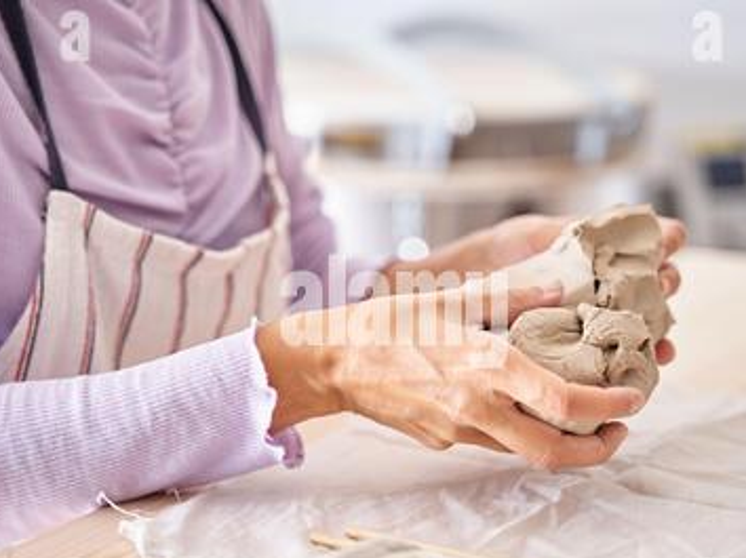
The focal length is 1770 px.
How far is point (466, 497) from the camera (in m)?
0.843
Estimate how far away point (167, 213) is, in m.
0.993
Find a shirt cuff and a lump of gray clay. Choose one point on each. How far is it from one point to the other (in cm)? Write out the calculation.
Shirt cuff: at (287, 436), depth: about 85.5 cm
Lump of gray clay: at (597, 304), depth: about 88.8 cm
Gap in the image plane: about 16.6 cm
Depth gap = 88.8 - 85.5 = 3.3 cm
Straight-line distance = sqrt(gap in the image plane^2 + depth gap^2) = sqrt(16.6^2 + 3.3^2) = 16.9 cm
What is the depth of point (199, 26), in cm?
103.4
